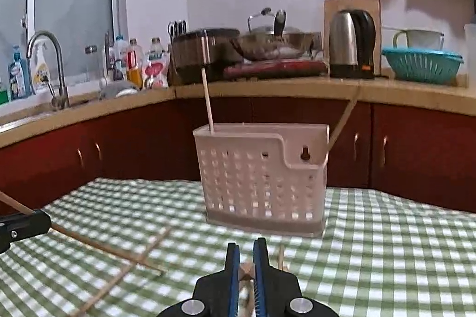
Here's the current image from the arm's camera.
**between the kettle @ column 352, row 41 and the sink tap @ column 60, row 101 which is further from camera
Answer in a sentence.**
The sink tap is farther.

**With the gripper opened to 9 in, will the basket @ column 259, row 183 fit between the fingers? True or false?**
True.

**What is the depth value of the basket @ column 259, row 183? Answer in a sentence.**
The depth is 15.0 in.

